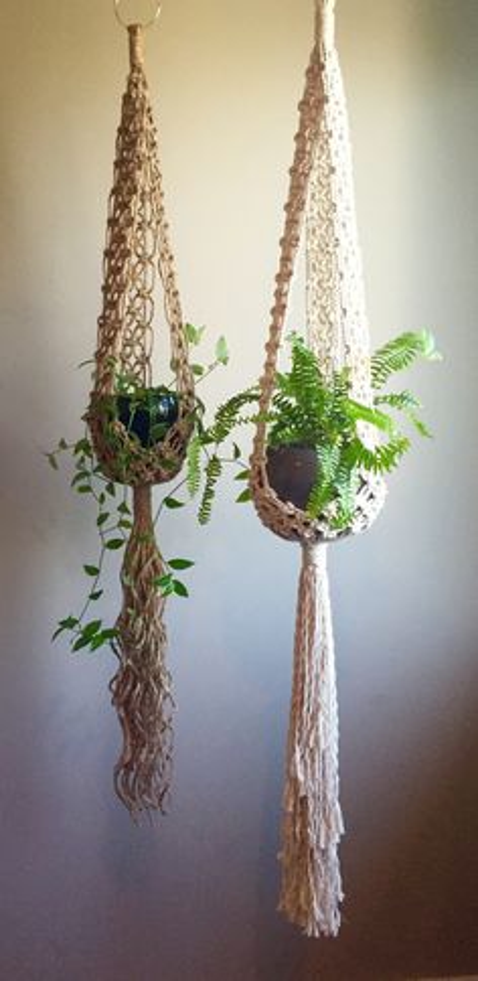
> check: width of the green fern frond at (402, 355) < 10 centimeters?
Yes.
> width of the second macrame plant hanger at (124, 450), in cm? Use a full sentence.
Measured across, the second macrame plant hanger at (124, 450) comes to 16 centimeters.
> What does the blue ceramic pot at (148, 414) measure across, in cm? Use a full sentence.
Edge to edge, the blue ceramic pot at (148, 414) spans 9 centimeters.
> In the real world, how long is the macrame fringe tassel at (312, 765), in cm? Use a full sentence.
Measured along its longest side, the macrame fringe tassel at (312, 765) is about 63 centimeters.
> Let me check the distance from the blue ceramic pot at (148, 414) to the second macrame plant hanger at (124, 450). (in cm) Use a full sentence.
The 3D distance between the blue ceramic pot at (148, 414) and the second macrame plant hanger at (124, 450) comes to 7 centimeters.
